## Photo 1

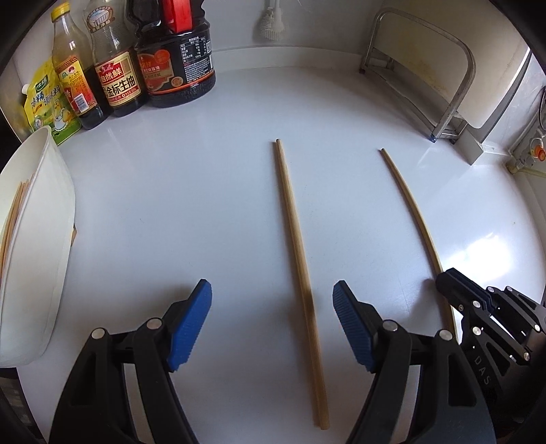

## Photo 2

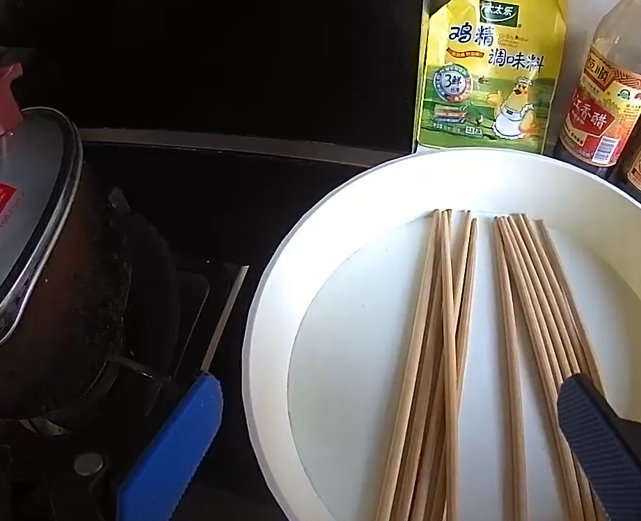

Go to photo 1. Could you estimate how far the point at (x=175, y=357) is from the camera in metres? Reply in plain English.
From where the picture was taken, the point at (x=175, y=357) is about 0.06 metres away.
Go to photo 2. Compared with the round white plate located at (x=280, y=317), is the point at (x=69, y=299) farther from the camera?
No.
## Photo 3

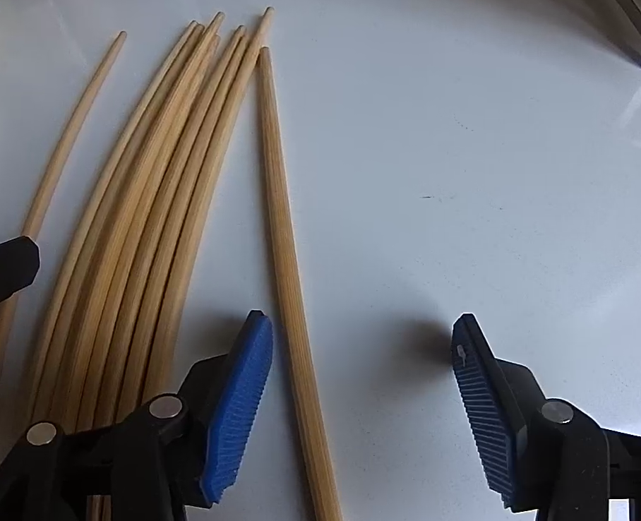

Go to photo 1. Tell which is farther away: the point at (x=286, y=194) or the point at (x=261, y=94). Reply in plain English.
Measured from the camera, the farther of the point at (x=286, y=194) and the point at (x=261, y=94) is the point at (x=261, y=94).
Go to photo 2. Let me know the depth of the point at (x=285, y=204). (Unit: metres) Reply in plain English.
The camera depth at the point at (x=285, y=204) is 0.37 metres.
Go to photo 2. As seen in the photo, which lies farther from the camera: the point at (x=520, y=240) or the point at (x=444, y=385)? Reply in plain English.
Comparing the point at (x=444, y=385) and the point at (x=520, y=240), the more distant object is the point at (x=520, y=240).
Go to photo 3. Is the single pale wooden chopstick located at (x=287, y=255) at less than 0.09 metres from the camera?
No.
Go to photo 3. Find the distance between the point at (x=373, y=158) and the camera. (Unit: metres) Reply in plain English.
The point at (x=373, y=158) lies at roughly 0.16 metres from the camera.
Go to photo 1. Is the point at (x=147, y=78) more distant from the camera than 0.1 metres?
Yes.
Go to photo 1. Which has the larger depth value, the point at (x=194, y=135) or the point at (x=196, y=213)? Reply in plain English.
Of the point at (x=194, y=135) and the point at (x=196, y=213), the one with the larger depth is the point at (x=194, y=135).
